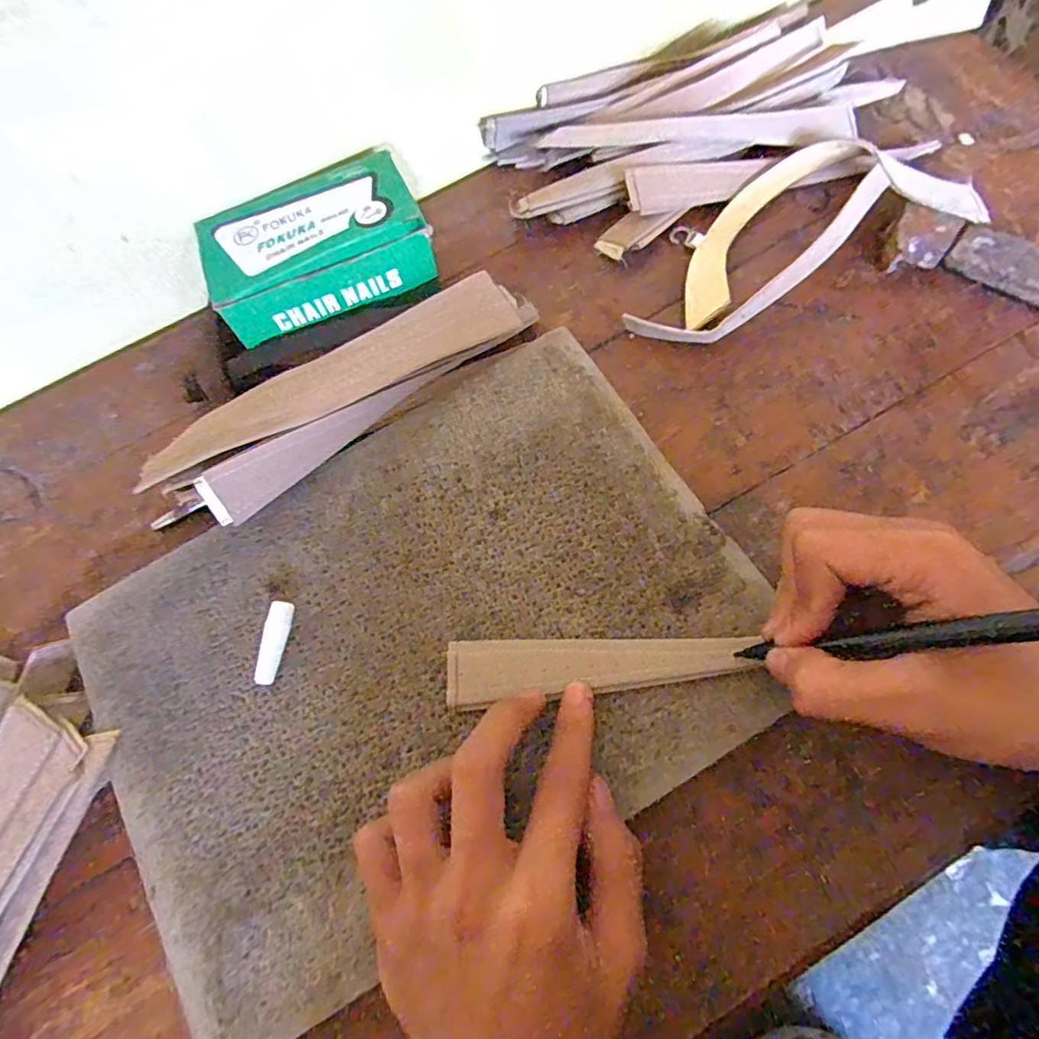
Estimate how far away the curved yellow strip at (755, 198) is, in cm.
34.0
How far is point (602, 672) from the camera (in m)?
0.249
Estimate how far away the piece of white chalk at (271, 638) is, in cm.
26.8
